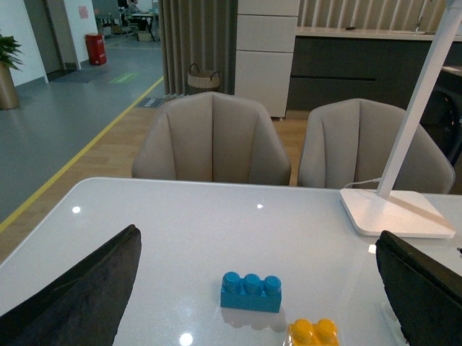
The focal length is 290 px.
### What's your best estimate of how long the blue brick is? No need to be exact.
About 4 inches

